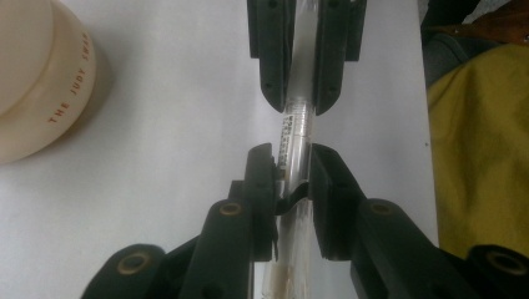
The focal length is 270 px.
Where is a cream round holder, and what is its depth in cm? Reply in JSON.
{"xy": [35, 121], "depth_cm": 12.7}
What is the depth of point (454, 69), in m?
0.249
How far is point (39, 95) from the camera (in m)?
0.123
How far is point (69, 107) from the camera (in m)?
0.136
